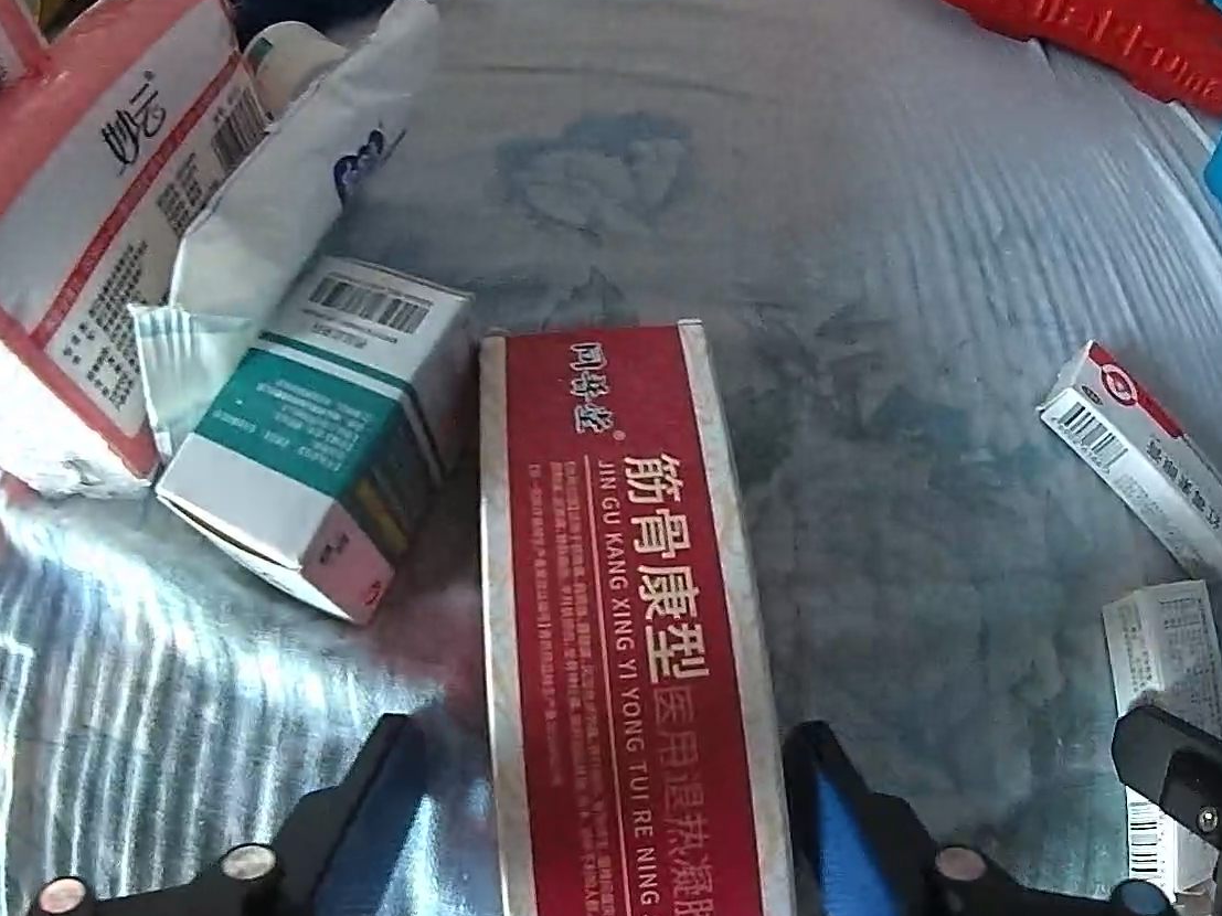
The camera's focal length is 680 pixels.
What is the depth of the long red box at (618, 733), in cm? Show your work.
Physical size ≈ 4.5 cm
Edges: (489, 746), (776, 718)
Size in the image = √((776 - 489)² + (746 - 718)²) = 288 px
Depth = focal length · physical size / size in the image = 680 · 4.5 / 288 = 10.6 cm
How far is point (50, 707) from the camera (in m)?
0.120
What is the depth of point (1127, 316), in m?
0.166
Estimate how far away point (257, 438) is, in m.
0.106
